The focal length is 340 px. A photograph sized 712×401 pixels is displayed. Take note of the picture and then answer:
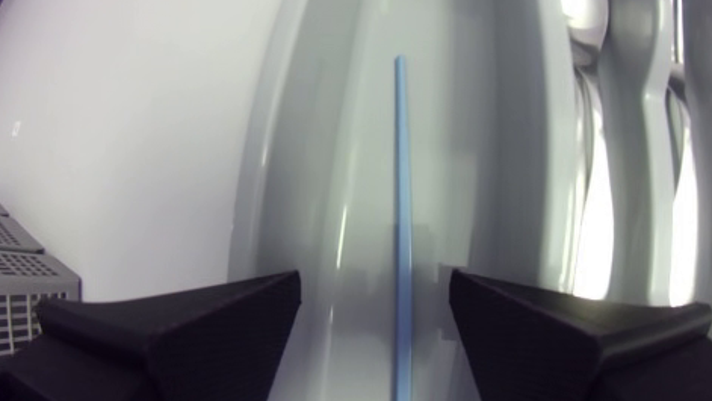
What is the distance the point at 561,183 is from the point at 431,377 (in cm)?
9.3

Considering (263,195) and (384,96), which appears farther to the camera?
(384,96)

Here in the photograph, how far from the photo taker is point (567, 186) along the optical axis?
8.1 cm

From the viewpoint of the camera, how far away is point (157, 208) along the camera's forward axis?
0.529 ft

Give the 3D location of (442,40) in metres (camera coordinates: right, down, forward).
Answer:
(0.040, -0.076, 0.147)

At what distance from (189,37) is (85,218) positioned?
0.437 feet

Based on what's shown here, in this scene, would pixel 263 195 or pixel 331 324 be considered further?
pixel 331 324

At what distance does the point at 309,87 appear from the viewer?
0.110m

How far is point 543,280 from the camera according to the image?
0.080m

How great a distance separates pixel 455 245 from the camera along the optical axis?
0.133 metres

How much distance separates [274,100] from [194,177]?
87mm

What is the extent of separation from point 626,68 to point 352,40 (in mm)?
131

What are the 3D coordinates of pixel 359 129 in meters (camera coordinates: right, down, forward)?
(0.001, -0.031, 0.146)

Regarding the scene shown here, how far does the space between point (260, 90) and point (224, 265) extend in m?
0.087

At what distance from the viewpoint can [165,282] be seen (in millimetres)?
154

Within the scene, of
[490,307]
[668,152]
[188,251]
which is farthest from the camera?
[188,251]

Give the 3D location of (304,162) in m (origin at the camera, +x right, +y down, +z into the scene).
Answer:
(-0.017, -0.013, 0.115)

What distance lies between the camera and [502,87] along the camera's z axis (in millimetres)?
129

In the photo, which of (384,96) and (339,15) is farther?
(384,96)

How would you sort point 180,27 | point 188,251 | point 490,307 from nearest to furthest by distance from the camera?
point 490,307 → point 188,251 → point 180,27

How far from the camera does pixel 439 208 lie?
136 millimetres

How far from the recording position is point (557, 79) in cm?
8.4

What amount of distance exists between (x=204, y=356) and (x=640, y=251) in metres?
0.151
